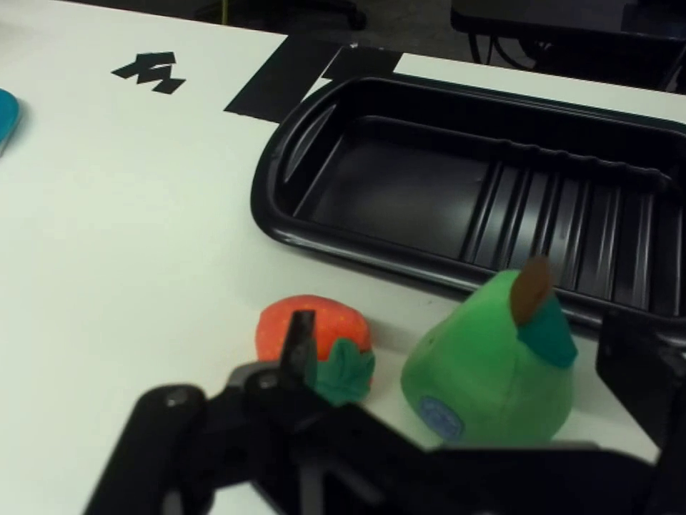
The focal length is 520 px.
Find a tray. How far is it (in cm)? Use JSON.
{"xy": [429, 179], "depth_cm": 31.6}
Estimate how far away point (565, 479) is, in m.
0.088
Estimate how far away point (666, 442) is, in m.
0.089
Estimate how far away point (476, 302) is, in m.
0.179
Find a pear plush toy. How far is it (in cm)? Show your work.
Location: (486, 370)
Opposite edges: (457, 308), (559, 427)
Apparent size = sqrt((559 - 457)^2 + (427 - 308)^2) = 157 px
True size ≈ 5.4 cm
Distance from the camera = focal length * true size / apparent size = 520 * 5.4 / 157 = 17.9 cm
